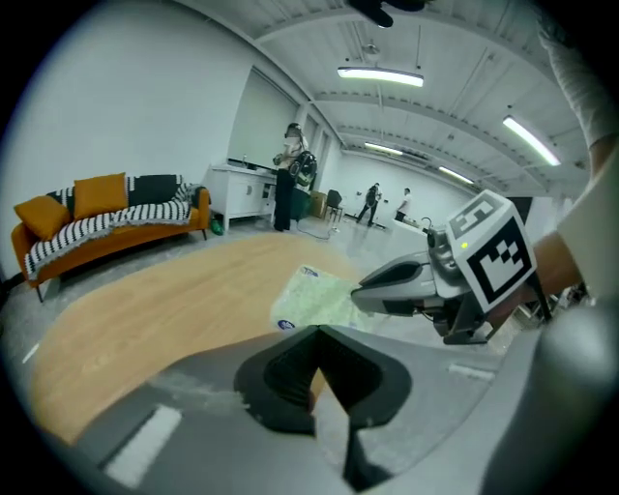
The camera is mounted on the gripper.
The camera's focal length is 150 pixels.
Could you estimate how far pixel <232, 184> is from the camera?
4.9 ft
what is distance of pixel <290, 262> to the camera
1.7 ft
Is pixel <399, 132> farther from the camera than pixel <369, 179>?
no
